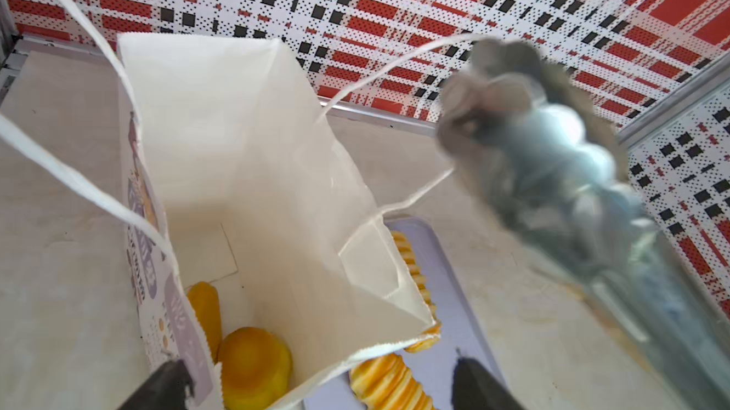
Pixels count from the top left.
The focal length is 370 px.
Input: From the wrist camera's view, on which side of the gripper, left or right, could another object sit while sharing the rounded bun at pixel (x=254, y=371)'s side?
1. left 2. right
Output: 1.
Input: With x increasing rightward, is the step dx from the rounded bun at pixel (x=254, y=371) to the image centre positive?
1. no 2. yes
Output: 2.
